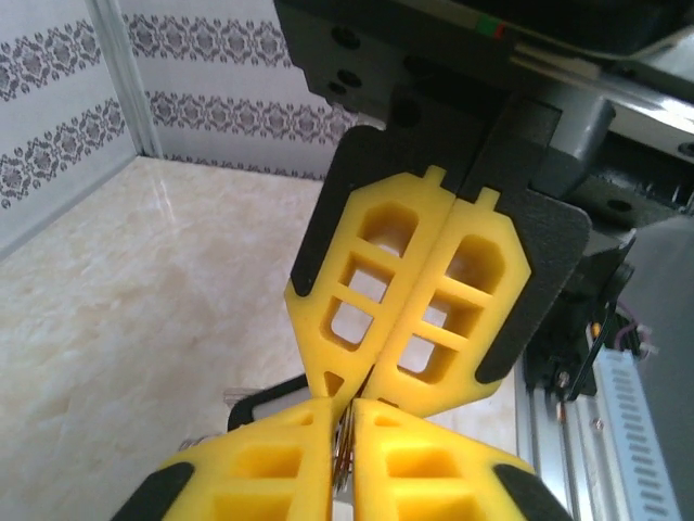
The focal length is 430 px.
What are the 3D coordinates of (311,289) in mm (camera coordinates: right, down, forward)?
(-6, 6, 95)

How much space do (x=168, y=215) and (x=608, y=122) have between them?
696 mm

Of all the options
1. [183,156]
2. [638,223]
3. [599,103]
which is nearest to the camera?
[599,103]

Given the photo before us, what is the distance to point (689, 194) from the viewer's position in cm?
9.6

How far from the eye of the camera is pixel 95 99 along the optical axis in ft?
2.533

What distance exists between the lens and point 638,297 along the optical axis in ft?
1.787

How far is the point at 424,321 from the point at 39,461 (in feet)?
1.493

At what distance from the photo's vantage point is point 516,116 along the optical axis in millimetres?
81

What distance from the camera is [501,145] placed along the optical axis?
0.082 meters

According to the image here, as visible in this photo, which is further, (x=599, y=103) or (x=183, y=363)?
(x=183, y=363)

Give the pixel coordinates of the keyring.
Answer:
(345, 461)

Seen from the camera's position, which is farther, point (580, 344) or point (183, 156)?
point (183, 156)

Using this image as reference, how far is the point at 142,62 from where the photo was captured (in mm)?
792

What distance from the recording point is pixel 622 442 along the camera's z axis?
0.401m

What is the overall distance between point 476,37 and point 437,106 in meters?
0.014

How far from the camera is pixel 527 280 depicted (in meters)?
0.087

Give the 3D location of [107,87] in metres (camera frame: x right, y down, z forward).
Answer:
(-0.435, -0.331, 0.792)

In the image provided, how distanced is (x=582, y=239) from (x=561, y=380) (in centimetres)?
42.1
